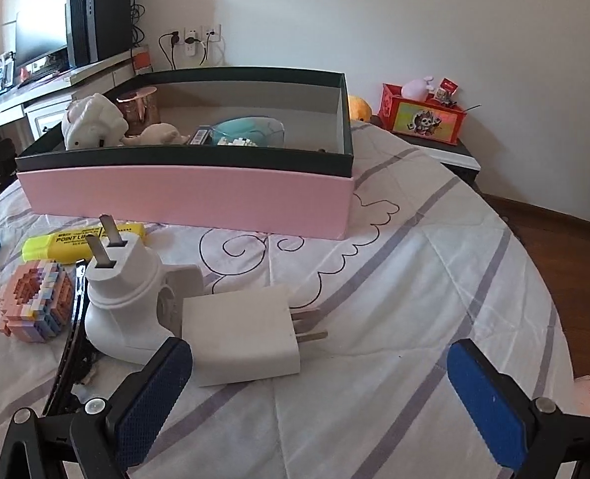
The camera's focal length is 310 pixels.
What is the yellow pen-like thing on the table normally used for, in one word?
Highlighting
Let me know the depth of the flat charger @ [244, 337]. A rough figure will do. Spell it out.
Twelve centimetres
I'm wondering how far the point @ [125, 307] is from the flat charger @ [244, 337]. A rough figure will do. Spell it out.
Five centimetres
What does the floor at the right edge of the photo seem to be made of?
Brown wood or wood-look boards
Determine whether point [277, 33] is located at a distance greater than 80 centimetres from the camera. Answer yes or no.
Yes
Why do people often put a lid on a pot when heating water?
So it boils faster
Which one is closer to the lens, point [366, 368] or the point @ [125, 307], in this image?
The point @ [125, 307]
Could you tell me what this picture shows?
A robot gripper reaches over a table with a striped cloth, where white plug-in adapters, a yellow highlighter and a pink and black box of small items are laid out.
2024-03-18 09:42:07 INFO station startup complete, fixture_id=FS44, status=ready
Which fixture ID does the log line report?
FS44
